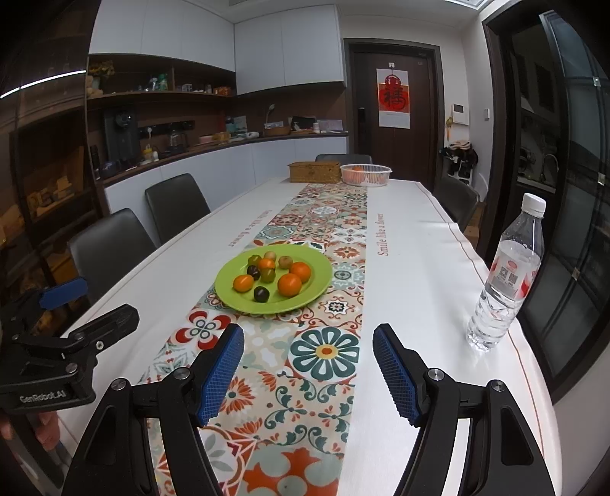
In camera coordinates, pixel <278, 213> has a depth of 765 millimetres.
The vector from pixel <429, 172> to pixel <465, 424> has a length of 2522 millimetres.
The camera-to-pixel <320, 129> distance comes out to 2002 millimetres.
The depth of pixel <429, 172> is 2132 millimetres.
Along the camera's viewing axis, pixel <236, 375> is 267 millimetres out.
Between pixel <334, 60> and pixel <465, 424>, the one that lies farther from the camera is pixel <334, 60>.
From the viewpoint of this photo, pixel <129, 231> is 782 millimetres away.
